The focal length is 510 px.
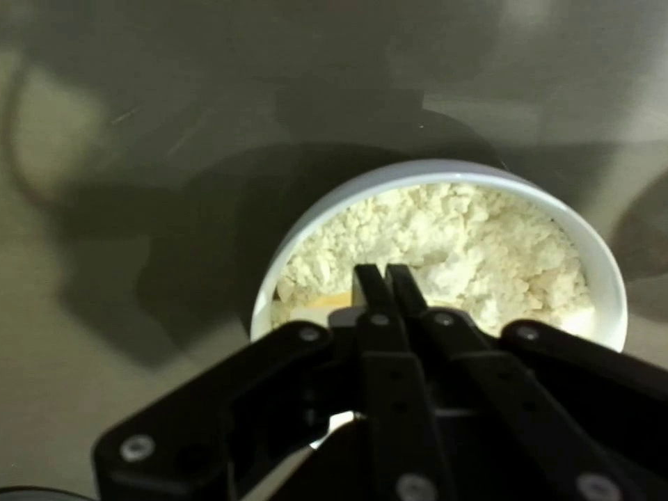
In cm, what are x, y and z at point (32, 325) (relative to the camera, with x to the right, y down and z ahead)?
(-18.6, 4.7, 30.1)

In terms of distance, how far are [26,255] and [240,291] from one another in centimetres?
12.4

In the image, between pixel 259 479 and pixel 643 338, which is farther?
pixel 643 338

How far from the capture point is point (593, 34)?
0.242m

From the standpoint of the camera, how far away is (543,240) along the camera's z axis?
0.222 metres

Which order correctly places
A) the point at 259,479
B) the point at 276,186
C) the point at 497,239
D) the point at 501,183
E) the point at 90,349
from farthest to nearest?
the point at 90,349
the point at 276,186
the point at 497,239
the point at 501,183
the point at 259,479

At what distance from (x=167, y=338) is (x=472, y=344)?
234 mm

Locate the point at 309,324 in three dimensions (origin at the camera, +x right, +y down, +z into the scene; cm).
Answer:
(-0.6, 1.8, 12.3)

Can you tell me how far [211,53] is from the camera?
0.238 m

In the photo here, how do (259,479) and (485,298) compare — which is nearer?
(259,479)

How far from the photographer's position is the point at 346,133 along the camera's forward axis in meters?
0.258

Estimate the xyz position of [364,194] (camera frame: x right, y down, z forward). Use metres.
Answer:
(0.012, -0.022, 0.202)

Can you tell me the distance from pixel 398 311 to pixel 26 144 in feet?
0.730

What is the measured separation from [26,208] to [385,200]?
197 millimetres

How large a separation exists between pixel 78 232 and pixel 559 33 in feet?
0.860

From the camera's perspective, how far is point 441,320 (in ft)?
0.427

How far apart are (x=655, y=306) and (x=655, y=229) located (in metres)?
0.049

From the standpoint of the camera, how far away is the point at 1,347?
30.7 cm

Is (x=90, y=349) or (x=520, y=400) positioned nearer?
(x=520, y=400)

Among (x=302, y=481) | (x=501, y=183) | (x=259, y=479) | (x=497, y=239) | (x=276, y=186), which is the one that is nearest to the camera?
(x=302, y=481)

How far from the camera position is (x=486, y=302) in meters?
0.228

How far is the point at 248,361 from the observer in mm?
109

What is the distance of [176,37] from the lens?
235mm
